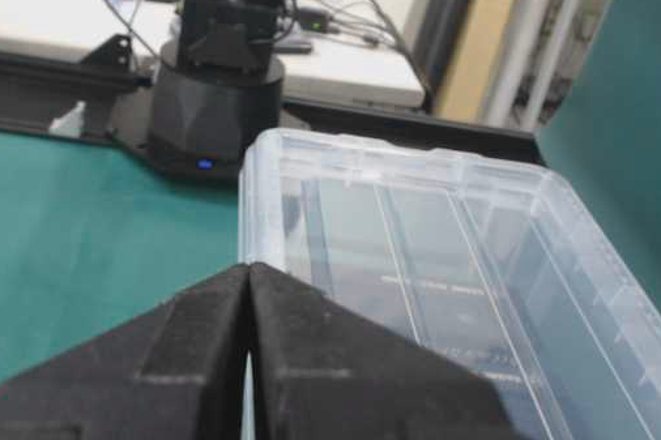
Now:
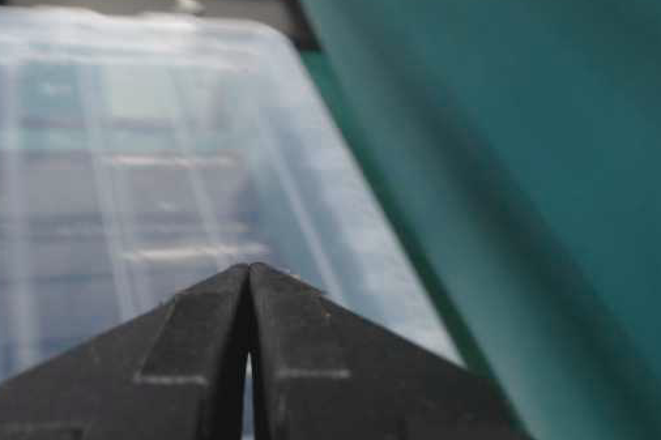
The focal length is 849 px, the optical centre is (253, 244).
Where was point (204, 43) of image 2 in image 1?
[488, 180]
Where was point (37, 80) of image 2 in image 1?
[331, 199]
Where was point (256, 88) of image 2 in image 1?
[538, 227]
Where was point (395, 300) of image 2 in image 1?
out of view
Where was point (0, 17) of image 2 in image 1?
[307, 141]
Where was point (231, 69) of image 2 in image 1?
[514, 208]
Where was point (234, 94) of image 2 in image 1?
[513, 232]
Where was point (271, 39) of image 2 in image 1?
[556, 182]
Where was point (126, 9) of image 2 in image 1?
hidden
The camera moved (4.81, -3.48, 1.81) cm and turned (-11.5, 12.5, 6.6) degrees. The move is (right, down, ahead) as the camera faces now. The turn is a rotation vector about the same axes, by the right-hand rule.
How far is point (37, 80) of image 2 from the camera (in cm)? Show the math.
Match in image 1: (331, 199)
Lens distortion: small
Corrected for the turn = (331, 199) rotated by (11.5, -12.5, -6.6) degrees = (128, 25)
Parallax in x = 128 − 37 = 91 px
Pixels from centre = 128 − 253 = -125 px
Depth = (focal length × move right − pixels from centre × move ahead) / parallax = (849 × 4.81 − (-125) × 1.81) / 91 = (4083.69 − (-226.25)) / 91 = 4309.94 / 91 = 47.4 cm
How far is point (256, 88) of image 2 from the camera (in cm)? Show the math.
Match in image 1: (538, 227)
Lens distortion: small
Corrected for the turn = (538, 227) rotated by (11.5, -12.5, -6.6) degrees = (334, 36)
Parallax in x = 334 − 256 = 78 px
Pixels from centre = 334 − 253 = 81 px
Depth = (focal length × move right − pixels from centre × move ahead) / parallax = (849 × 4.81 − 81 × 1.81) / 78 = (4083.69 − 146.61) / 78 = 3937.08 / 78 = 50.5 cm
